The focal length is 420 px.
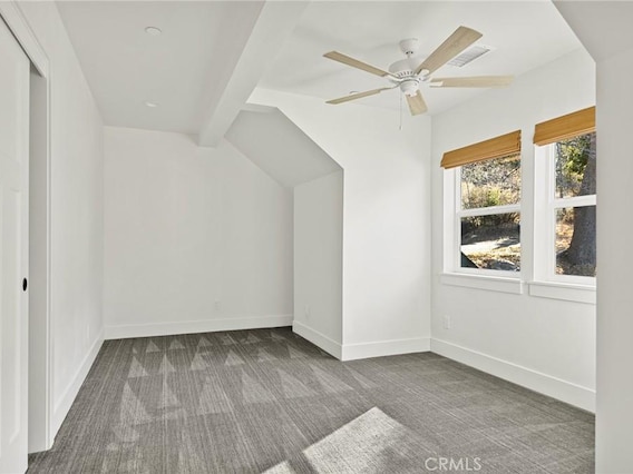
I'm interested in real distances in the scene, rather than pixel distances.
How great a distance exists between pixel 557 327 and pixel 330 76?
257 centimetres

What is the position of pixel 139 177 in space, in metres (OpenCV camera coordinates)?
(-2.12, -0.71, 4.97)

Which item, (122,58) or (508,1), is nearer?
(508,1)

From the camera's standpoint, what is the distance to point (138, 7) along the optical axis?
7.68ft

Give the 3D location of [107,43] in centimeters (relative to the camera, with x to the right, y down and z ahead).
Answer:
(-140, -130, 278)

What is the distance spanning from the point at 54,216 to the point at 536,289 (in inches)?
131

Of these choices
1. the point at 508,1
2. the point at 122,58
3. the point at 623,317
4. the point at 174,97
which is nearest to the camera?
the point at 623,317

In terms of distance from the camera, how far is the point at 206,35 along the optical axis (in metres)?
2.65

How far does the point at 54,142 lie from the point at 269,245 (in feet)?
11.2

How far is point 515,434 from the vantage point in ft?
8.02

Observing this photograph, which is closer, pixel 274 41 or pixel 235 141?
pixel 274 41

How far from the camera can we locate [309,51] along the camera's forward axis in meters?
2.90

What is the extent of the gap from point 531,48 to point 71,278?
355 centimetres

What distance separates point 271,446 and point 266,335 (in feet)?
9.07

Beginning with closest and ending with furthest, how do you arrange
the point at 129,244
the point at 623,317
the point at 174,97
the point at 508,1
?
the point at 623,317 → the point at 508,1 → the point at 174,97 → the point at 129,244

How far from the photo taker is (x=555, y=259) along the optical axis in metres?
3.24

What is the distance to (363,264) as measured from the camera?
4.07 m

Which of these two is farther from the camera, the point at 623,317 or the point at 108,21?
the point at 108,21

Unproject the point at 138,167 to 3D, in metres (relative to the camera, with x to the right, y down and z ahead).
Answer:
(-2.13, -0.83, 4.96)

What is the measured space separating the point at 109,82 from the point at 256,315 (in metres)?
3.21

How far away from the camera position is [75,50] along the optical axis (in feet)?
9.37

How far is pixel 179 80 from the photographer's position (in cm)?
342

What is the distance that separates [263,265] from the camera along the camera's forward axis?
5526mm
